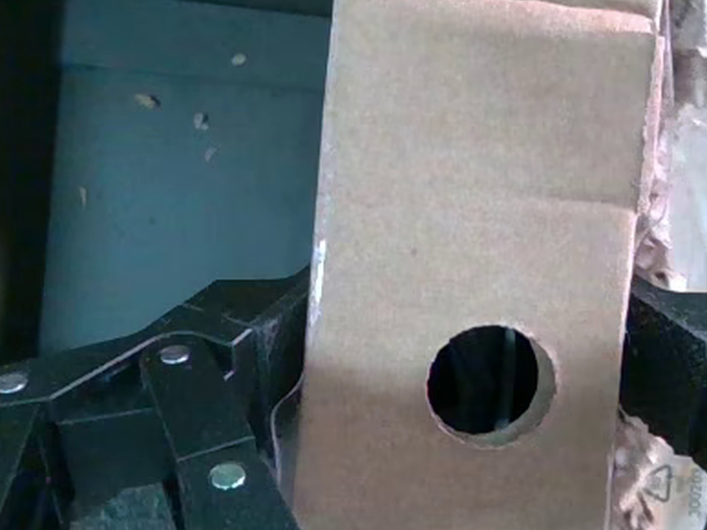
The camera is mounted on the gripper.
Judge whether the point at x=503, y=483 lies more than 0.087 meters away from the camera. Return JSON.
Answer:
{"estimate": true}
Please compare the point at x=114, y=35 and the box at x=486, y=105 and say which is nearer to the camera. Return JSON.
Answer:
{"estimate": "box at x=486, y=105"}
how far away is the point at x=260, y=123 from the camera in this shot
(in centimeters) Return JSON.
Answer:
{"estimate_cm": 44.4}
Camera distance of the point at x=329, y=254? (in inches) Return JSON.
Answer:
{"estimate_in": 5.0}
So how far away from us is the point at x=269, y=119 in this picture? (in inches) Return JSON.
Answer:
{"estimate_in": 17.5}
